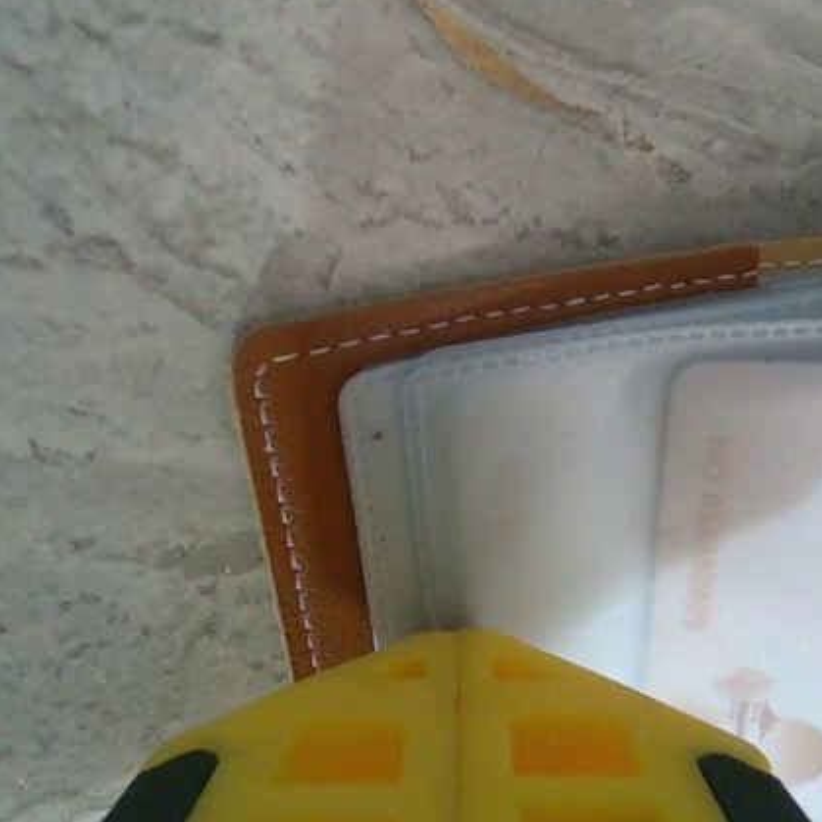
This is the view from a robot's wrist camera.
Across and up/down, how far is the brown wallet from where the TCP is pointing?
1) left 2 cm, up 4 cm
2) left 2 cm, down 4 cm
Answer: 1) left 2 cm, up 4 cm
